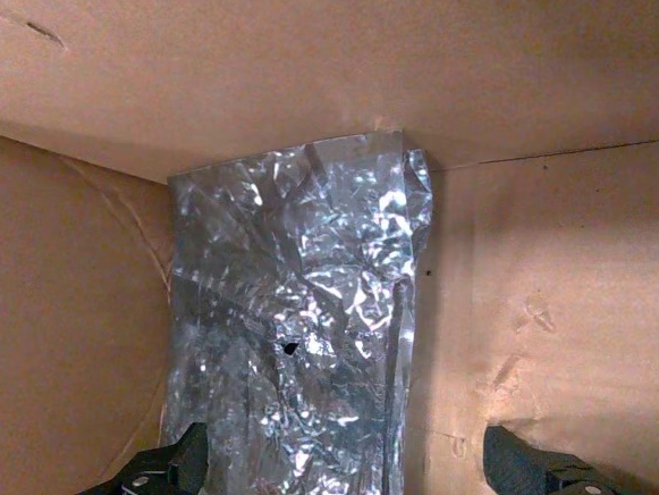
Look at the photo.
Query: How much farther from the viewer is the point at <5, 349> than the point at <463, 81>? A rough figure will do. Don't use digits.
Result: seven centimetres
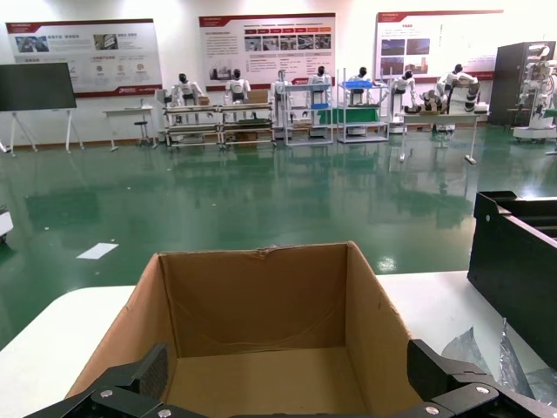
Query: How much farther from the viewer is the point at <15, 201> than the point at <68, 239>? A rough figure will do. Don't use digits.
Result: ninety centimetres
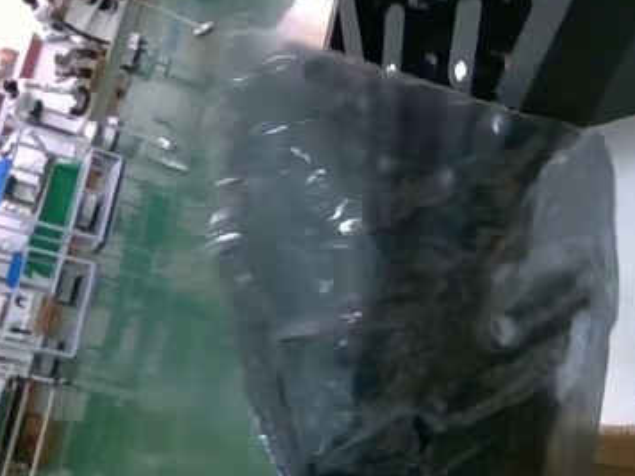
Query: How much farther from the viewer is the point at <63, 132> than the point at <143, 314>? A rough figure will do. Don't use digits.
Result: one hundred seventy-five centimetres
